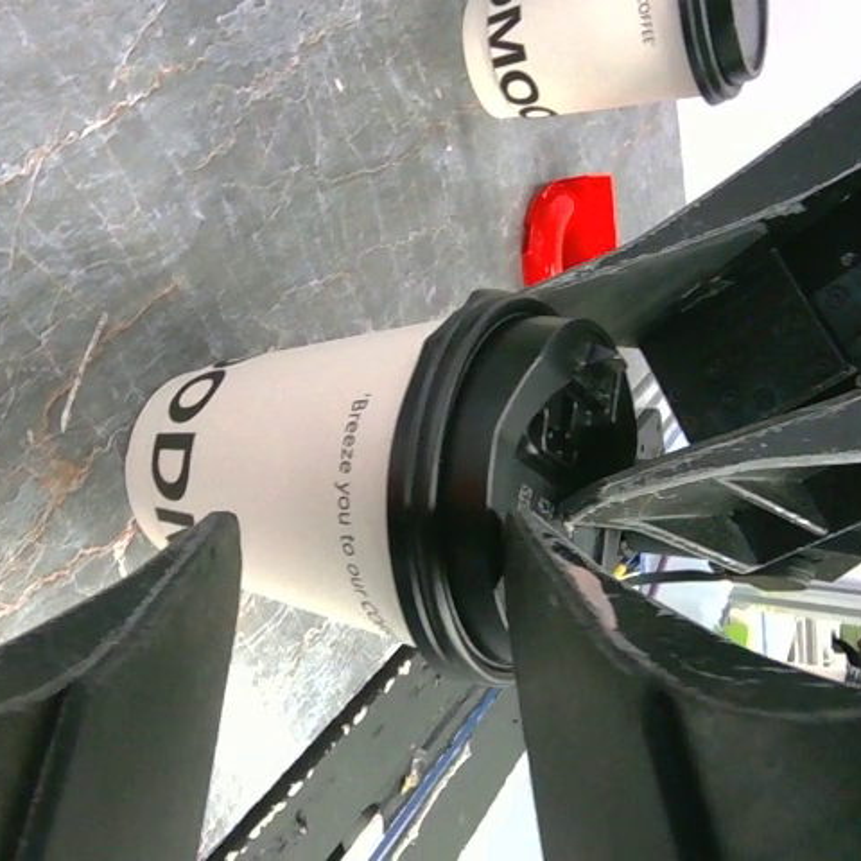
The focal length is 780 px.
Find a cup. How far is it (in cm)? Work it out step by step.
Pixel: (564, 54)
Edges: (465, 59), (761, 59)
Apparent size = 761 - 465 = 296 px
True size ~ 12.8 cm
Distance from the camera = focal length * true size / apparent size = 780 * 12.8 / 296 = 33.7 cm
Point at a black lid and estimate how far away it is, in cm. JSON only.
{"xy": [738, 45], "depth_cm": 30.4}
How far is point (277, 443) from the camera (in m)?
0.168
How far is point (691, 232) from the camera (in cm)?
19.9
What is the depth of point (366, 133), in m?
0.307
